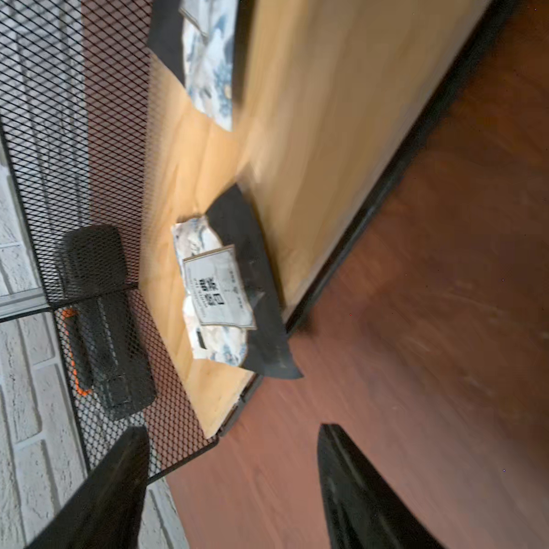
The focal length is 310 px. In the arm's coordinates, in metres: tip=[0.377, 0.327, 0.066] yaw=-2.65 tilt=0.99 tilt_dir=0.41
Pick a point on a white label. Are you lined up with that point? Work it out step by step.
White label: at (214, 282)
Where the gripper would land, going straight down: (353, 376)
Offset right in the image ≈ -0.072 m
Offset up in the image ≈ 0.016 m
Image right, in the arm's axes = (cos(yaw), sin(yaw)) = (cos(-2.65), sin(-2.65)) = (-0.882, -0.472)
Image up, in the arm's axes = (-sin(yaw), cos(yaw)) = (0.472, -0.882)
Move = offset right · image right + offset up · image up = -0.072 · (-0.882, -0.472) + 0.016 · (0.472, -0.882) = (0.071, 0.020) m
Goal = tip + move = (0.377, 0.327) + (0.071, 0.020) = (0.448, 0.347) m
Length of the move = √(0.071² + 0.020²) = 0.074 m
Lined up (within 0.02 m)? 0.074 ≥ 0.02, so no
